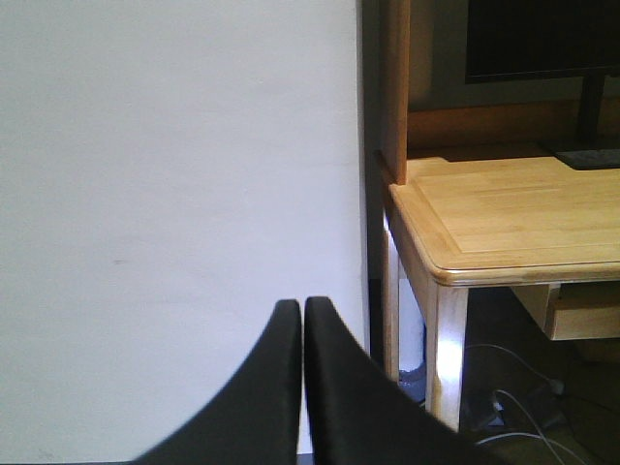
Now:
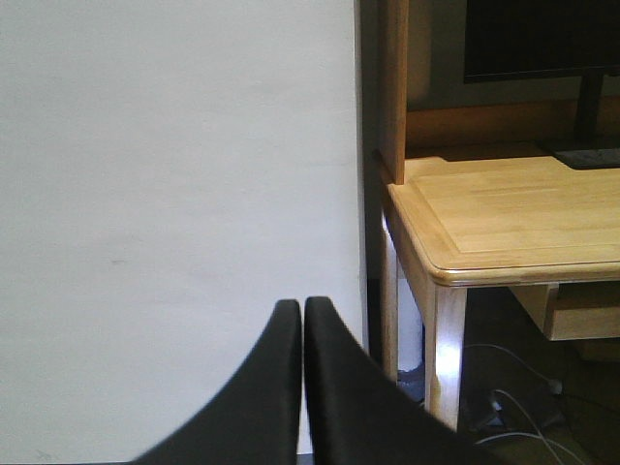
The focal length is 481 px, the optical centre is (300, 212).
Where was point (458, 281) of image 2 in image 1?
[460, 281]
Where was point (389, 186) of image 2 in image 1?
[391, 186]
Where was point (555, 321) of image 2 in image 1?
[556, 321]
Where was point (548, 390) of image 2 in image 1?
[550, 391]
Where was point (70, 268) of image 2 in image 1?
[72, 268]
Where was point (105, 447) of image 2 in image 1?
[106, 446]
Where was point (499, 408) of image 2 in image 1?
[500, 408]
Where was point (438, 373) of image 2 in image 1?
[439, 373]
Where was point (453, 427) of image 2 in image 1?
[455, 427]
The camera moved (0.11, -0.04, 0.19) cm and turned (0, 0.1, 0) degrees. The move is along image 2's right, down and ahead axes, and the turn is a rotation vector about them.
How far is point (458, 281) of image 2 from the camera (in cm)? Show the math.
In image 1: (460, 281)
Lens distortion: small
With the camera's turn undone = (460, 281) rotated by (0, -0.1, 0) degrees = (459, 281)
Parallax in x = 459 − 458 = 1 px, too small to triangulate
Depth ≈ 55.7 cm
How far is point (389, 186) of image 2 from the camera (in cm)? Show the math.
In image 1: (391, 186)
Lens distortion: small
With the camera's turn undone = (391, 186) rotated by (0, -0.1, 0) degrees = (390, 186)
Parallax in x = 390 − 389 = 1 px, too small to triangulate
Depth ≈ 83.9 cm
